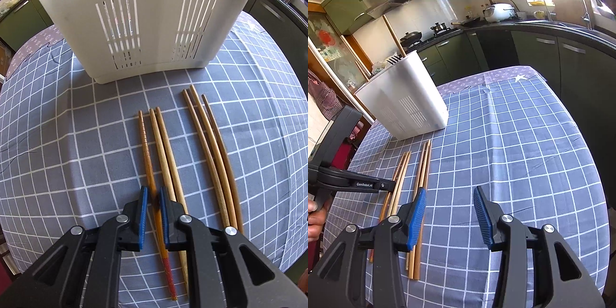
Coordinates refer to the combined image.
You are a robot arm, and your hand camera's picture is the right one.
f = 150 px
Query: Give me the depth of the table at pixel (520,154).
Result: 7.6in.
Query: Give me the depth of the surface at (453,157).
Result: 9.3in.
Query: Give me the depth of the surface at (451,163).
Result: 9.0in.
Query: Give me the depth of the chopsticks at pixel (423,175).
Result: 8.9in.
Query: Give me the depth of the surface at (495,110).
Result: 10.6in.
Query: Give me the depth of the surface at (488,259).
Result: 5.0in.
